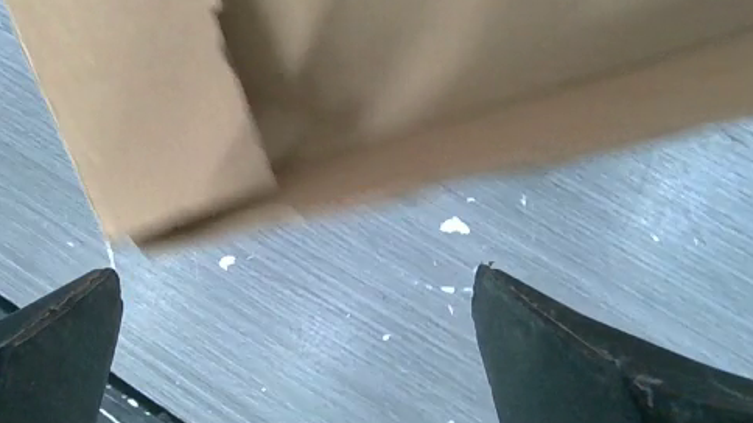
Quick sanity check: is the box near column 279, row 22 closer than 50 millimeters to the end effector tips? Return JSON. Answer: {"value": false}
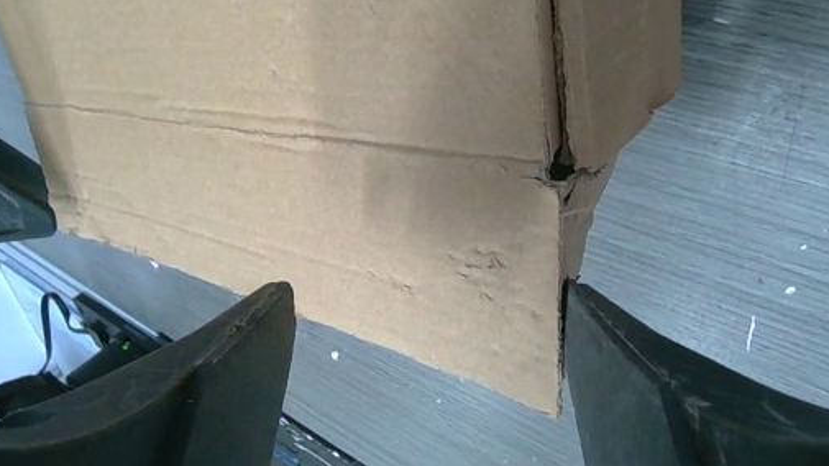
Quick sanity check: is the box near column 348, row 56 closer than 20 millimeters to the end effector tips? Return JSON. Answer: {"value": false}
